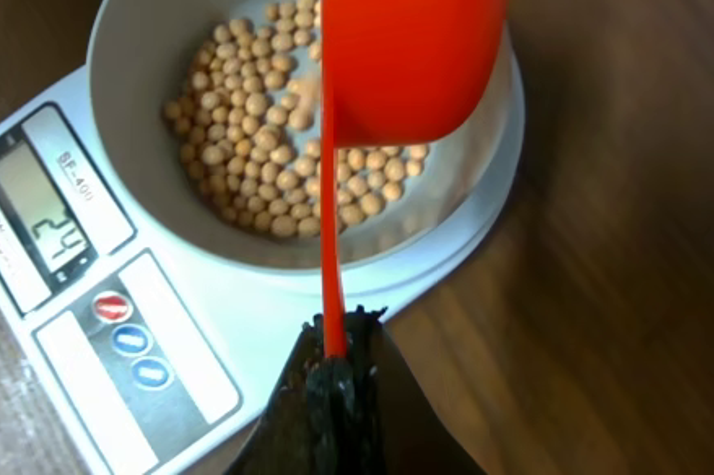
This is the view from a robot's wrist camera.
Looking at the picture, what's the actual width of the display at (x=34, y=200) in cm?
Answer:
1.8 centimeters
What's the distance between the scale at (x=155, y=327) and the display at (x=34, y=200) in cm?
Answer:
7.0 centimeters
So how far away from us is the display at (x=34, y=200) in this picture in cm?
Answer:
20.6 centimeters
